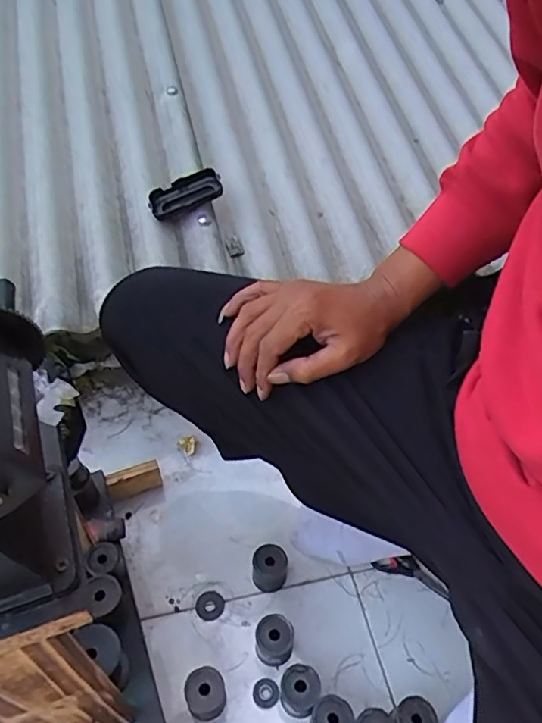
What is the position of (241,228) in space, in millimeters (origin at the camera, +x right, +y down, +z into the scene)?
(-46, -204, 884)

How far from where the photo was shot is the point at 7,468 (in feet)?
0.832

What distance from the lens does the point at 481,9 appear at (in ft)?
4.385

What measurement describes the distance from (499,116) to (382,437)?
303 millimetres

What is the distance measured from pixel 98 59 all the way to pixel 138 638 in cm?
104.1

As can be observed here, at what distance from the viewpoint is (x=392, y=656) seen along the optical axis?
2.255 feet

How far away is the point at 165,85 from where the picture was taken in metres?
1.041

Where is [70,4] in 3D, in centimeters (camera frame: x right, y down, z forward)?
(-42.0, -74.8, 120.5)

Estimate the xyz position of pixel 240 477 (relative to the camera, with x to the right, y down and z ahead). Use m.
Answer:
(-0.045, 0.170, 0.840)

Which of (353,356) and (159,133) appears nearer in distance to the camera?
(353,356)

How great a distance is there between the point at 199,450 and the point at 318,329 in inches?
16.41

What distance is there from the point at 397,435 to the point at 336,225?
1.638 ft

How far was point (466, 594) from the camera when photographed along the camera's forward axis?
1.465 feet

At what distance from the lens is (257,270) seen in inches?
33.88

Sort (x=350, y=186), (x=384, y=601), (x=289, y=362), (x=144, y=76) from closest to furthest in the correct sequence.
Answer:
(x=289, y=362) < (x=384, y=601) < (x=350, y=186) < (x=144, y=76)

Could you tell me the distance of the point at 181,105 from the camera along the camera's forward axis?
100.4 cm

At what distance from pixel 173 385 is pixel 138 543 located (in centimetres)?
26.4

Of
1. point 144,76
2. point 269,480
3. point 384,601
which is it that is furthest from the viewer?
point 144,76

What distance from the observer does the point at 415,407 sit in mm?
510

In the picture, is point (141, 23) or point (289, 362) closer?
point (289, 362)

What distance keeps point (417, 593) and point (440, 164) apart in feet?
2.407

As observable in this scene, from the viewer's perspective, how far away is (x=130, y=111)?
101.3 cm

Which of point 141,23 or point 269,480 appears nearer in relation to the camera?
point 269,480
